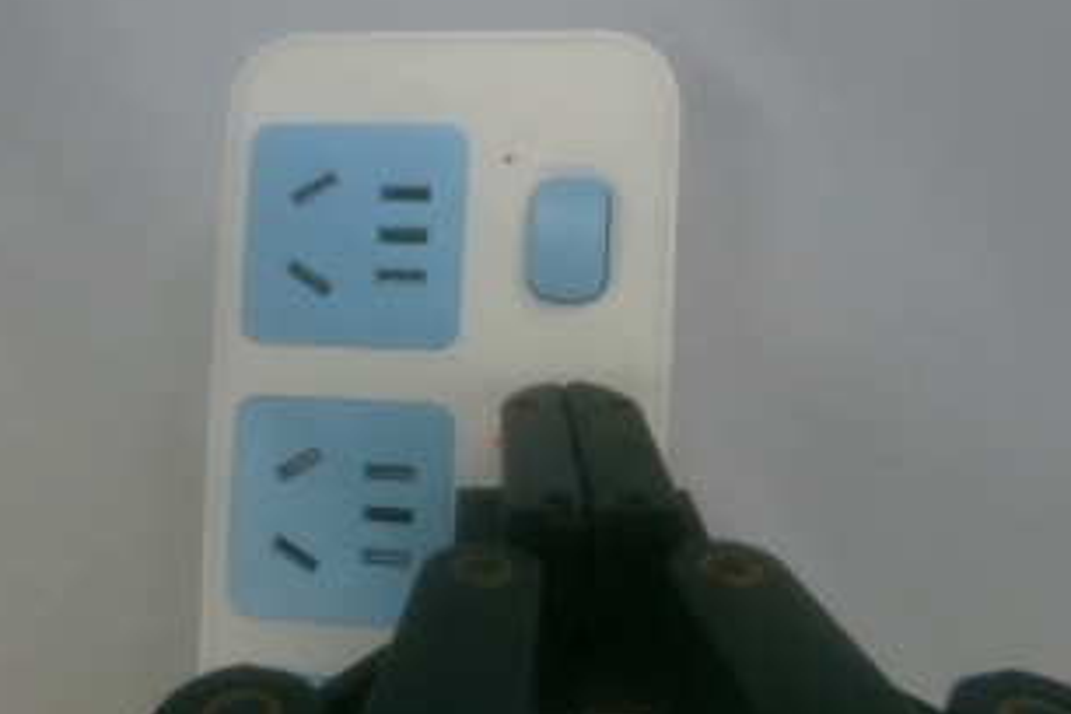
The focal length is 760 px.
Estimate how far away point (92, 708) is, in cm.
14.9
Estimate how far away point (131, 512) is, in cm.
14.9
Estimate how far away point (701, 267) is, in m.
0.14
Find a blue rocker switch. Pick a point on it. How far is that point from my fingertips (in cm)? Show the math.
Where the fingertips would meet: pixel (555, 450), depth ~ 11.2 cm
Blue rocker switch: pixel (565, 218), depth ~ 11.0 cm
Ahead = object depth - fingertip depth = 11.0 - 11.2 = -0.2 cm
Right of the fingertips ~ 0.1 cm
Down from the fingertips ~ -3.4 cm
Total distance = sqrt(ahead**2 + right**2 + down**2) = sqrt((-0.2)**2 + 0.1**2 + (-3.4)**2) = 3.4 cm
